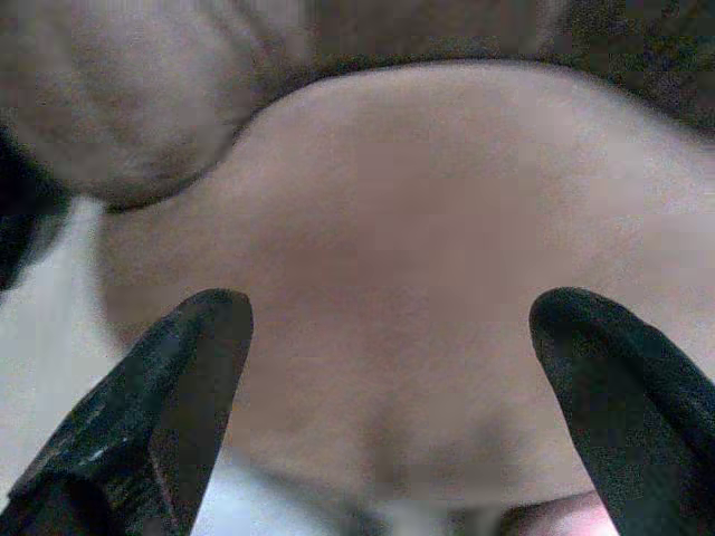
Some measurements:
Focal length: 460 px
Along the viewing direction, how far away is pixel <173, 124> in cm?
43.8
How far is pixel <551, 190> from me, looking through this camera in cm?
44.3
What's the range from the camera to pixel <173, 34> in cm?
41.9
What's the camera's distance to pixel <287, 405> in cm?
36.2
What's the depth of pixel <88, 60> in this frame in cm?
36.6
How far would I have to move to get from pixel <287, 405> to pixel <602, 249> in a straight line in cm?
30.9
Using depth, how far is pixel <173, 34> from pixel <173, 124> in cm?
8.1
